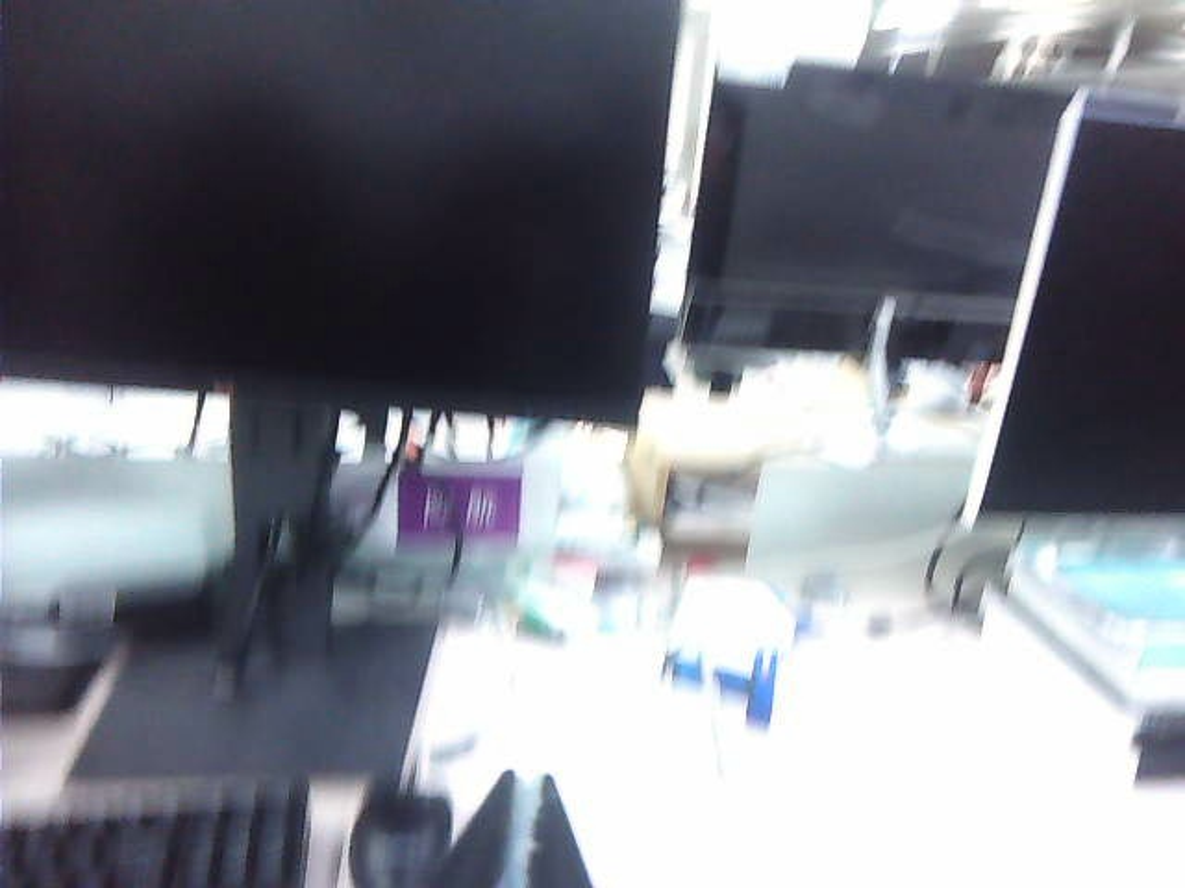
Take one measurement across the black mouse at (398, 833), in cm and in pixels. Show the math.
Physical span ≈ 5.9 cm
Endpoints: (352, 833), (450, 833)
Span in pixels = 450 − 352 = 98 px
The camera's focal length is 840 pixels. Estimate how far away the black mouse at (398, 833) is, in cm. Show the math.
Distance from the camera = focal length × physical span ÷ span in pixels = 840 × 5.9 ÷ 98 = 50.6 cm
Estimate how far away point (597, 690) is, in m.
0.713
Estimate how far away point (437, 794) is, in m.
0.555
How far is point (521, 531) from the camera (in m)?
0.790
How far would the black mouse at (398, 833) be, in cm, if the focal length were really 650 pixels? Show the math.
Distance from the camera = focal length × physical span ÷ span in pixels = 650 × 5.9 ÷ 98 = 39.1 cm
